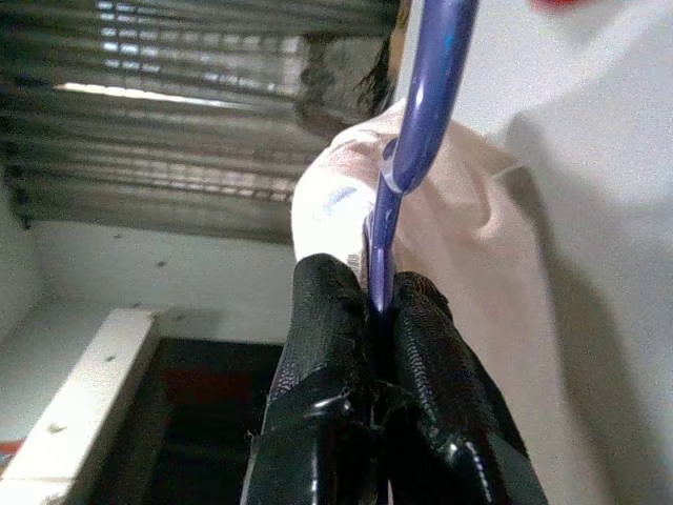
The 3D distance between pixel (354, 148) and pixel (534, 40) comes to 19.7 centimeters.
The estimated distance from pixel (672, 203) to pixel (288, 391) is 16.8 centimeters.
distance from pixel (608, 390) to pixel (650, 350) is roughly 2.7 centimeters
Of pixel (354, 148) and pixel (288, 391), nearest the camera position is pixel (288, 391).
